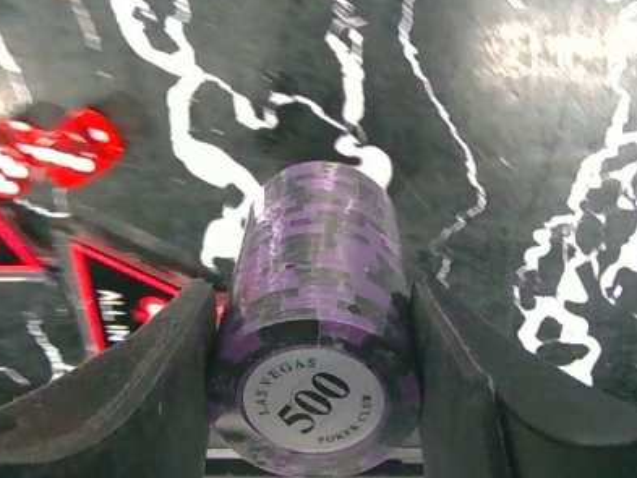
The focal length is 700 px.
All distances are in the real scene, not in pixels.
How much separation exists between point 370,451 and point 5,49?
0.516 feet

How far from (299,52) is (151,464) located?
13.5 cm

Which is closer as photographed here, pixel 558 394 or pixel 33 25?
pixel 558 394

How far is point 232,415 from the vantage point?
0.133 m

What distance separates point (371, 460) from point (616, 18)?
0.431ft

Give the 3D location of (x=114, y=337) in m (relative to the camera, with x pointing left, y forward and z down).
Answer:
(0.070, 0.244, 0.034)

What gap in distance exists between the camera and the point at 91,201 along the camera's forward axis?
22.8cm

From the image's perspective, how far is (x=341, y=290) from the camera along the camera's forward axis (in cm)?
13.0

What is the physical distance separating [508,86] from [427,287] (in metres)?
0.086

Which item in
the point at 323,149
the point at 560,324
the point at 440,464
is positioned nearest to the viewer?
the point at 440,464

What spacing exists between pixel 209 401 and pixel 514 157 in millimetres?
119

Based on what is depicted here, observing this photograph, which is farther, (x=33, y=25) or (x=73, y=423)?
(x=33, y=25)

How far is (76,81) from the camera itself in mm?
208

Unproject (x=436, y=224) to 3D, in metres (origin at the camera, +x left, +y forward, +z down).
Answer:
(-0.037, 0.219, -0.005)

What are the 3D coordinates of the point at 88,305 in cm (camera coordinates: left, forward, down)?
(7.7, 23.8, 2.2)

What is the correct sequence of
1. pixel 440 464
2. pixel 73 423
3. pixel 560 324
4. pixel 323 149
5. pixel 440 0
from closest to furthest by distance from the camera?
pixel 73 423 < pixel 440 464 < pixel 440 0 < pixel 323 149 < pixel 560 324

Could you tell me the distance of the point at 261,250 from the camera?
0.145 metres

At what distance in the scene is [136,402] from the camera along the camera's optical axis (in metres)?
0.084

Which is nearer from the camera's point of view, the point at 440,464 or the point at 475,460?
the point at 475,460

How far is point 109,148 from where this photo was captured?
0.209 m

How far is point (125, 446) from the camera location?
0.079m

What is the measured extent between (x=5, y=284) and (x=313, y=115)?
0.127 meters

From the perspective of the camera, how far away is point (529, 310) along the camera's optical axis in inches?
9.05
